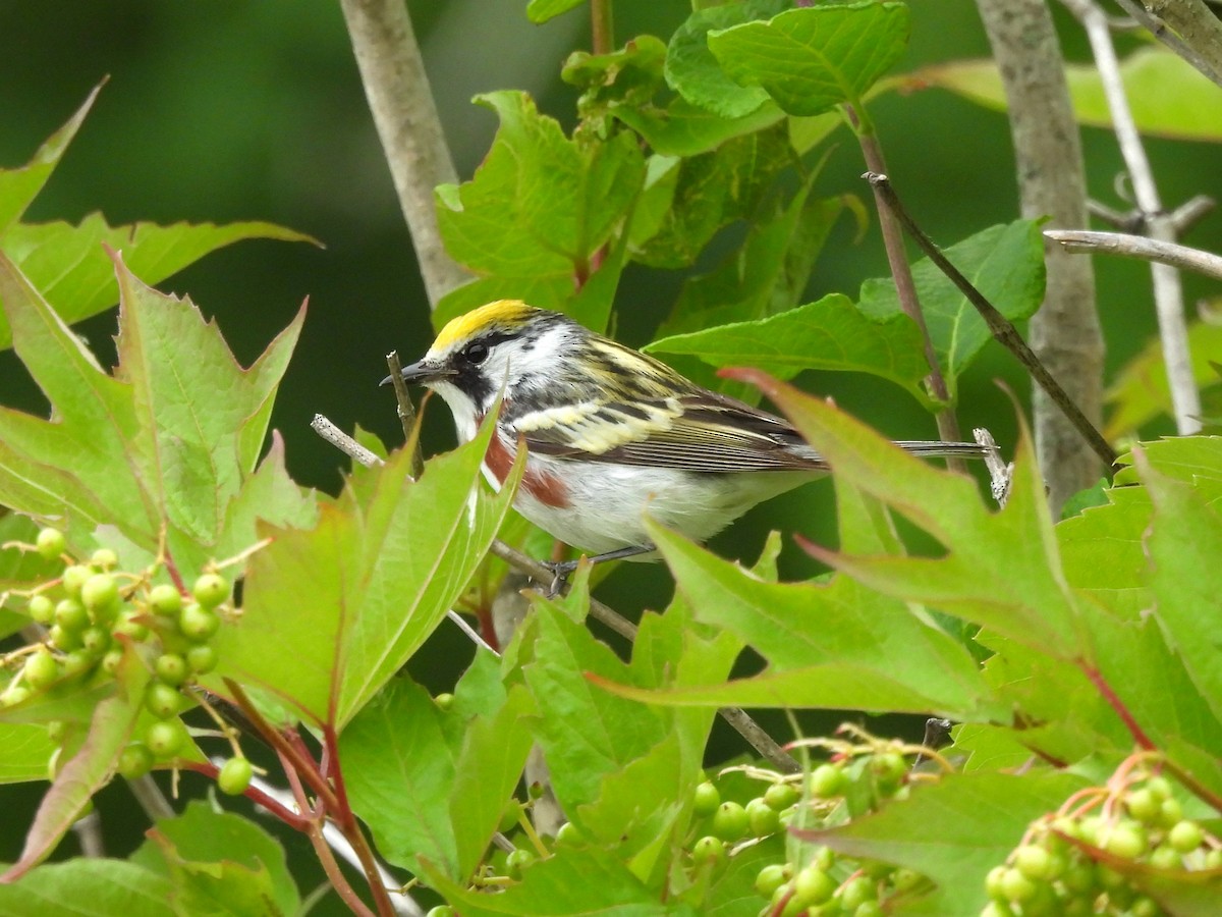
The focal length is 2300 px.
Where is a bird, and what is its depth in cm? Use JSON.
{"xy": [612, 432], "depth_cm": 51.6}
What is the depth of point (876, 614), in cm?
26.5
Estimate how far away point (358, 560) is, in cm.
27.4
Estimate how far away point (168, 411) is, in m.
0.300
